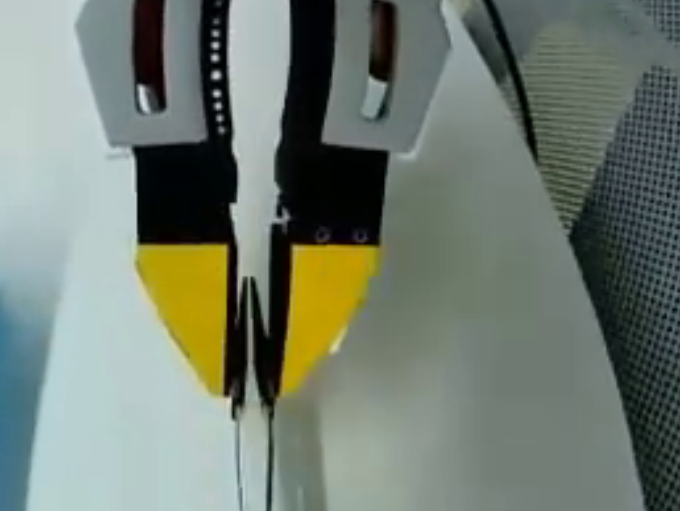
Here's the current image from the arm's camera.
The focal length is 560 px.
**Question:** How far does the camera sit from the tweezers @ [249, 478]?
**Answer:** Roughly 15.0cm from the viewpoint.

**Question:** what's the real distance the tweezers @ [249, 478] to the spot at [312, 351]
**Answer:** About 4.5cm, straight-line.

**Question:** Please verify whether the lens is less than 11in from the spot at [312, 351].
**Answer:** Yes

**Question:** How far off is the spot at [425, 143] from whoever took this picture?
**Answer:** Roughly 24.0cm from the viewpoint.

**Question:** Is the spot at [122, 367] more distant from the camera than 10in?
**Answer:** No

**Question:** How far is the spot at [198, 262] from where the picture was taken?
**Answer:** The spot at [198, 262] sits about 12.6cm away.

